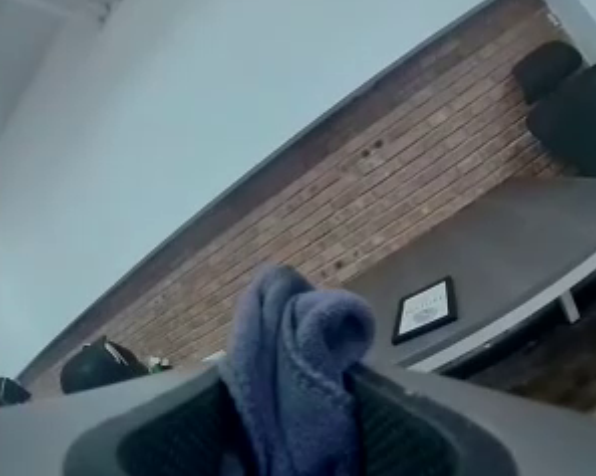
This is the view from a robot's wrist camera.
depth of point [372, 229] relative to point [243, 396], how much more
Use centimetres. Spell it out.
One hundred twenty-six centimetres
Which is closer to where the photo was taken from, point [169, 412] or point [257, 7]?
Point [169, 412]
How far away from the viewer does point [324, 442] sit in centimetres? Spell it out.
Eight centimetres
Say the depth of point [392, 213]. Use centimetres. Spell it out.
One hundred thirty-one centimetres
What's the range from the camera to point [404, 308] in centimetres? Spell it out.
Seventy-nine centimetres
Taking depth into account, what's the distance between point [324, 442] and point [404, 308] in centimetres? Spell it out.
Seventy-seven centimetres
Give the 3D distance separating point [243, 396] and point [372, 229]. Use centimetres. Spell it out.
One hundred thirty-one centimetres
